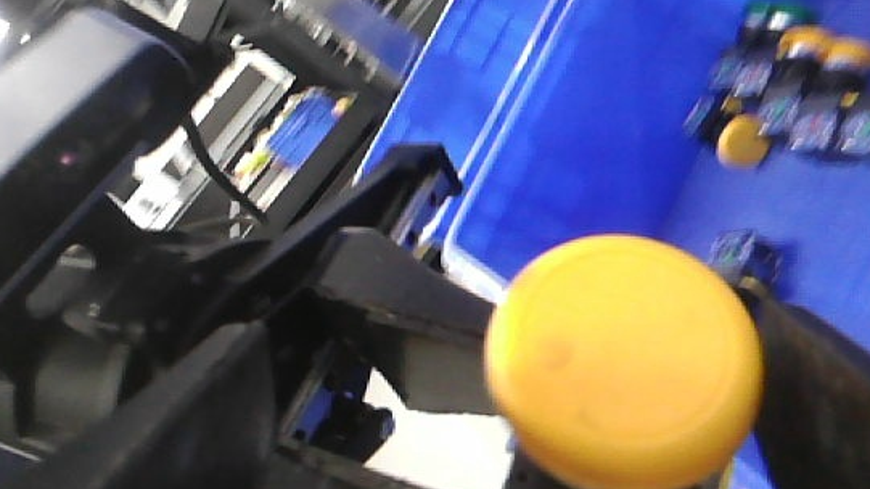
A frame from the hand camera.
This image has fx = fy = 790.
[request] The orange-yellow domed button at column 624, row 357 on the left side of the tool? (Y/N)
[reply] N
